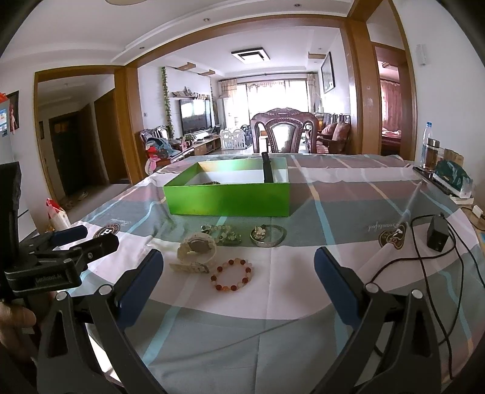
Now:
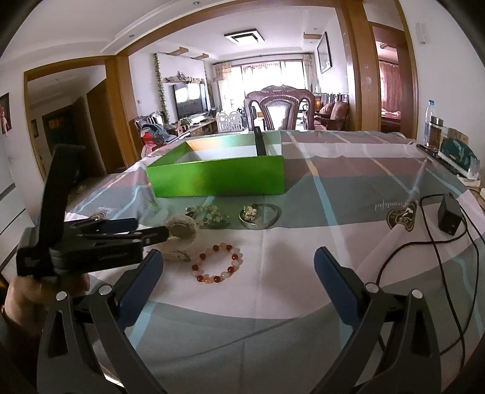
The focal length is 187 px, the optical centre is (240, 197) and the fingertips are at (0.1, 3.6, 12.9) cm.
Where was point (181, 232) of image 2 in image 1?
[199, 247]
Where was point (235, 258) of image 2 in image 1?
[248, 271]
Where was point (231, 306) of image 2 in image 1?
[245, 309]
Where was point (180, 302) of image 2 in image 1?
[201, 307]
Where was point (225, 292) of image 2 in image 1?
[240, 298]
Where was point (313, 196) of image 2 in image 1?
[314, 219]
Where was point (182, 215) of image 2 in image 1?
[201, 233]
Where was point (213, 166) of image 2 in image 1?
[225, 189]
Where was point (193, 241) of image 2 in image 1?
[212, 256]
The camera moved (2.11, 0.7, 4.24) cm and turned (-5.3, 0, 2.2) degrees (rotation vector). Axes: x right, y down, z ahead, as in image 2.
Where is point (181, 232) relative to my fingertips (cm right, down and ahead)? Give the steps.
In image 1: (199, 247)
Lens distortion: too large to triangulate
Depth ≈ 24.1 cm
Right of the camera ≈ -8.0 cm
Down from the camera ≈ 4.7 cm
Offset = (right, down, depth) - fingertips = (-8.0, 4.7, 24.1) - (0.1, 3.6, 12.9) = (-8.1, 1.1, 11.2) cm
Would the fingertips close on that exact spot? no
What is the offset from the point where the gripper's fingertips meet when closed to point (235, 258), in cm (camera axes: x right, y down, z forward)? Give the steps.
In image 1: (248, 271)
Lens distortion: too large to triangulate
Depth ≈ 21.6 cm
Right of the camera ≈ -0.5 cm
Down from the camera ≈ 7.4 cm
Offset = (right, down, depth) - fingertips = (-0.5, 7.4, 21.6) - (0.1, 3.6, 12.9) = (-0.6, 3.8, 8.7) cm
Would the fingertips close on that exact spot? no
